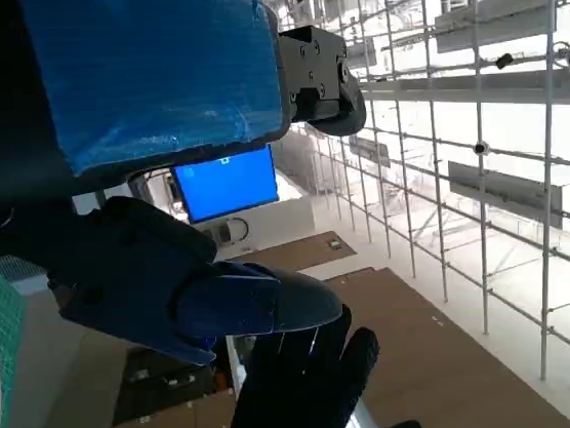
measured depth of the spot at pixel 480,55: 2.57 m
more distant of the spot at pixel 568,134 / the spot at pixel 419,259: the spot at pixel 419,259
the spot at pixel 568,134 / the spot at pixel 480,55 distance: 0.75 m
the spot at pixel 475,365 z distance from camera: 2.47 m
